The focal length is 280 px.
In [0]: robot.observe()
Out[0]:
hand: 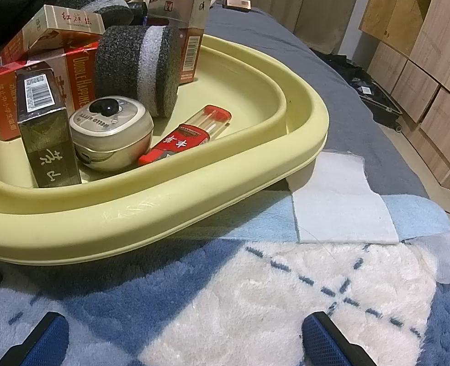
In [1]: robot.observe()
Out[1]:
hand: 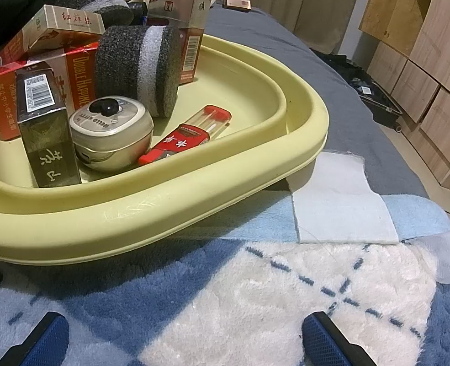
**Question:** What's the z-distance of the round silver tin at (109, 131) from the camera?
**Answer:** about 5.0 in

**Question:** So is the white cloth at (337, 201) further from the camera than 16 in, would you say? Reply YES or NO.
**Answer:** NO

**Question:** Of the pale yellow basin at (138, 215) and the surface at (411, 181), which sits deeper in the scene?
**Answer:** the surface at (411, 181)

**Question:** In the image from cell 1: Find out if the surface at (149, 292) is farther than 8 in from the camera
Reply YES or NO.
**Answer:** NO

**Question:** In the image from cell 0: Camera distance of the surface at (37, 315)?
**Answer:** about 3.6 in

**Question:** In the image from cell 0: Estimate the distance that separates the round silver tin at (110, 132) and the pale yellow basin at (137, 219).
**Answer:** about 2.3 in

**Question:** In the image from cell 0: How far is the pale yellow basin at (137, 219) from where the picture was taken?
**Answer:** about 3.7 in

